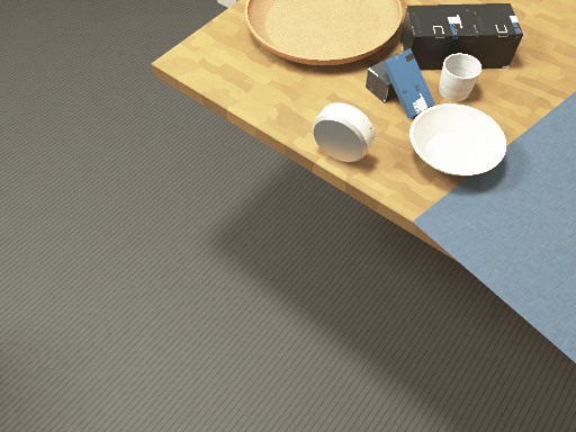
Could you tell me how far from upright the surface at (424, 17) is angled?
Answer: 90°
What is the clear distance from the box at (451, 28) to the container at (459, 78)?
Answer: 0.021 m
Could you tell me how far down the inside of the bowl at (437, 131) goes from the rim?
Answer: 0.031 m
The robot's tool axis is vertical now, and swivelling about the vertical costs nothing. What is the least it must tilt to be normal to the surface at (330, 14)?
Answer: 0°
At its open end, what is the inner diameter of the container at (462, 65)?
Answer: 0.054 m
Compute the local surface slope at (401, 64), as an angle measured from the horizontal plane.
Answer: 40°
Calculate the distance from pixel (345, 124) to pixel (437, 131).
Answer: 0.168 m
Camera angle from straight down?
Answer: 33°
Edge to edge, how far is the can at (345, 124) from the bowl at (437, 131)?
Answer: 0.051 m
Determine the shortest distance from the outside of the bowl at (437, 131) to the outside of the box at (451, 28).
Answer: 0.117 m
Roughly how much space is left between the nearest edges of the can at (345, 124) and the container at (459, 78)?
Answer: 0.169 m
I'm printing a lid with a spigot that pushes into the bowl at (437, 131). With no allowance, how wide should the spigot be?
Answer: 0.123 m
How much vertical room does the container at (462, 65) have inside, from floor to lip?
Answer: 0.045 m
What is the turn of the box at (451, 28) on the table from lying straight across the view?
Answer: 0°
